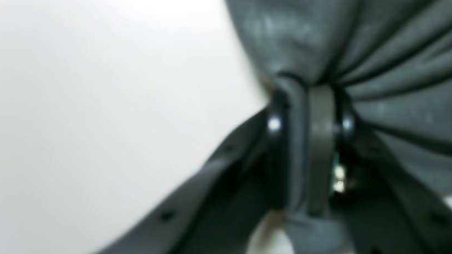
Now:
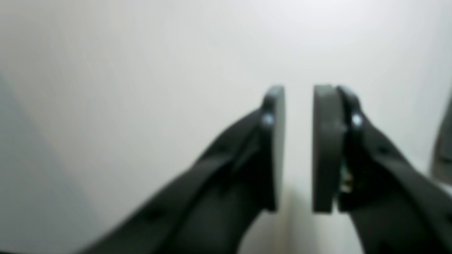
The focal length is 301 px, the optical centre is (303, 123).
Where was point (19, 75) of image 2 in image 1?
out of view
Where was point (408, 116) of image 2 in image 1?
[115, 185]
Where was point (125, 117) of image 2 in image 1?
out of view
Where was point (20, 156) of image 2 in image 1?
out of view
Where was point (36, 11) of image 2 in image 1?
out of view
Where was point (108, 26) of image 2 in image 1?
out of view
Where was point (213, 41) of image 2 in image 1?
out of view
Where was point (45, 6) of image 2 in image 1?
out of view
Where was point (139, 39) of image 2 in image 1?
out of view
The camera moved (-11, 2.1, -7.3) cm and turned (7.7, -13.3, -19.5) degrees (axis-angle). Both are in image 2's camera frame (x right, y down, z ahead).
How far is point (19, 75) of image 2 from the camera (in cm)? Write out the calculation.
In image 1: out of view, so can't triangulate
Depth by eye ≈ 18.9 cm
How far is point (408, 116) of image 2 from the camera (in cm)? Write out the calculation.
In image 1: (115, 185)
Lens distortion: small
Corrected for the turn = (115, 185) rotated by (-7.7, 13.3, 19.5) degrees = (182, 168)
Shift in x = 182 − 408 = -226 px
Pixels from centre = 182 − 303 = -121 px
Depth = (focal length × move right − pixels from centre × move ahead) ÷ shift = (301 × (-11) − (-121) × (-7.3)) ÷ (-226) = (-3311 − 883.3) ÷ (-226) = -4194.3 ÷ (-226) = 18.6 cm
